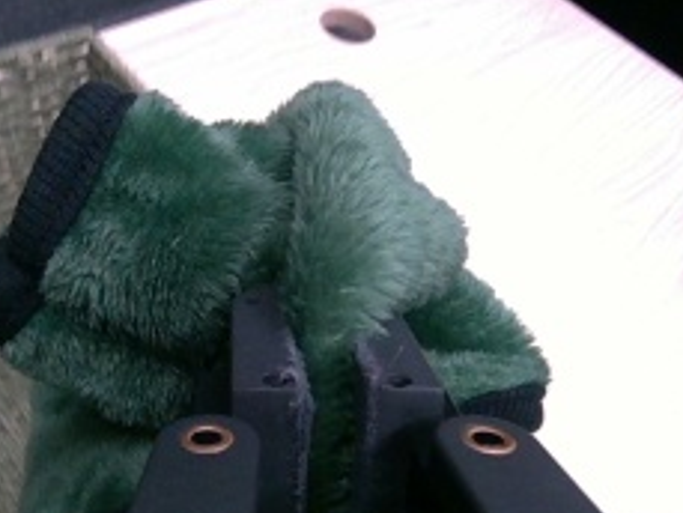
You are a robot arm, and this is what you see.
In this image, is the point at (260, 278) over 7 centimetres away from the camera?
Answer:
Yes
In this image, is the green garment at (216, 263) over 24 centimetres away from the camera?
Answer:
No
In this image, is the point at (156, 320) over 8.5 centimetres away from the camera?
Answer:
Yes
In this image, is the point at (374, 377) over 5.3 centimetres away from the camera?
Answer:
Yes
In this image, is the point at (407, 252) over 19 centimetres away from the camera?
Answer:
No
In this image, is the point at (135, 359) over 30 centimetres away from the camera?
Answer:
No
